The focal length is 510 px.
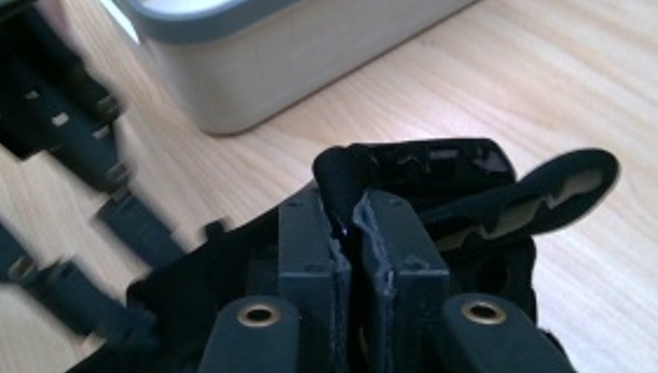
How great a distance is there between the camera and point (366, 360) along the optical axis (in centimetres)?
8.5

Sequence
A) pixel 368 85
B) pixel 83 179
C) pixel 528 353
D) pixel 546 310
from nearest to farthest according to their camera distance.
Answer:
pixel 528 353
pixel 83 179
pixel 546 310
pixel 368 85

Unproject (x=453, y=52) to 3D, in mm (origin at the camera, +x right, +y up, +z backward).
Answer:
(81, 87, -340)

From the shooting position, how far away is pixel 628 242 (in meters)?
0.248

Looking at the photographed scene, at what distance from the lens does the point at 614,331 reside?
222 mm

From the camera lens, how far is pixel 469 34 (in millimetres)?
352

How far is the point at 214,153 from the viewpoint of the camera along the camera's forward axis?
0.299 meters

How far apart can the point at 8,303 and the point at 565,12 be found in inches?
15.20

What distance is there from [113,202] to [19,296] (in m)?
0.131

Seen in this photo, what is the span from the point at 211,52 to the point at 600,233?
20.8 centimetres

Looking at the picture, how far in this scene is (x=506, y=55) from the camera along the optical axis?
0.336 metres

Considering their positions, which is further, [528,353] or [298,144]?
[298,144]

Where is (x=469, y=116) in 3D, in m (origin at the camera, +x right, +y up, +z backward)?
(0.082, 0.041, -0.305)

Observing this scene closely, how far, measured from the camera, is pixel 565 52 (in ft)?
1.096

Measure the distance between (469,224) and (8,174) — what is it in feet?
0.970

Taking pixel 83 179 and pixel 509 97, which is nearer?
pixel 83 179

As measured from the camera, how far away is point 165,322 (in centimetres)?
15.3

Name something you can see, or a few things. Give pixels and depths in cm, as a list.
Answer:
- glove (441,181): 13.6 cm
- bin (331,26): 28.8 cm
